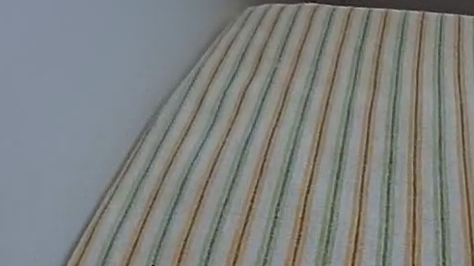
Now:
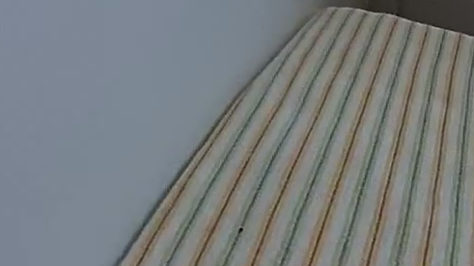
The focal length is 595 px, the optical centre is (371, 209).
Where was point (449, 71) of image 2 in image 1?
[374, 53]
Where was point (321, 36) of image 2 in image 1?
[236, 40]
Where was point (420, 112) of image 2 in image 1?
[343, 102]
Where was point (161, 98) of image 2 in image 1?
[46, 144]
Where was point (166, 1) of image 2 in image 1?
[25, 42]
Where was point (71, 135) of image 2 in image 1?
out of view
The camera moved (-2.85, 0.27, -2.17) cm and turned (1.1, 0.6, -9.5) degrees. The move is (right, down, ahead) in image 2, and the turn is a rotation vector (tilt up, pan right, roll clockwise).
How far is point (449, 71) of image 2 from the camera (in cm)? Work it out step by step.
Same point in image 1: (374, 53)
Lens distortion: small
Corrected for the turn = (374, 53) rotated by (-1.1, -0.6, 9.5) degrees = (392, 67)
Disparity in x = 392 - 449 = -57 px
Pixels from centre = 392 - 371 = 21 px
Depth = (focal length * move right - pixels from centre * move ahead) / disparity = (595 * (-2.85) - 21 * (-2.17)) / (-57) = (-1695.75 - (-45.57)) / (-57) = -1650.18 / (-57) = 29.0 cm
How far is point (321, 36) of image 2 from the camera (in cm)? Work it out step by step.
Same point in image 1: (236, 40)
Lens distortion: too large to triangulate
Depth: about 29.6 cm
